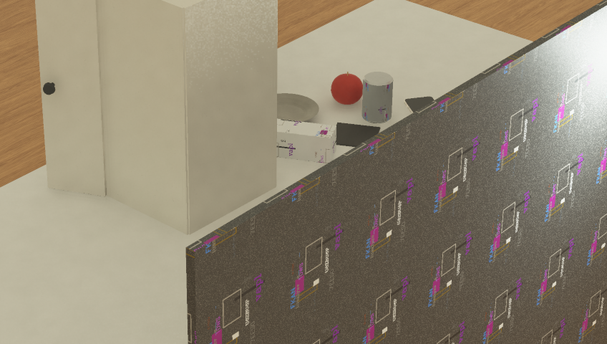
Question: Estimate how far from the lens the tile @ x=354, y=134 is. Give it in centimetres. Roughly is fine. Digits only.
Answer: 410

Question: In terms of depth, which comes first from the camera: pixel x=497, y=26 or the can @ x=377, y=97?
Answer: can @ x=377, y=97

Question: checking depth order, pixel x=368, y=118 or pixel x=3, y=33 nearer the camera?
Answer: pixel x=368, y=118

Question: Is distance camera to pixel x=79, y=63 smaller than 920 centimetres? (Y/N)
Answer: Y.

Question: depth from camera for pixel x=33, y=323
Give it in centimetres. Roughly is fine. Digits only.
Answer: 338

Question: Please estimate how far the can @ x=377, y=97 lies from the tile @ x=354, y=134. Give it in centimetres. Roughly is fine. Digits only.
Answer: 11

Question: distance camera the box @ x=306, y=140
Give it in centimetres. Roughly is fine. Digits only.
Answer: 397

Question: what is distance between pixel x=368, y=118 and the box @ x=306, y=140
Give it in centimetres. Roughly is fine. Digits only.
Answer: 26

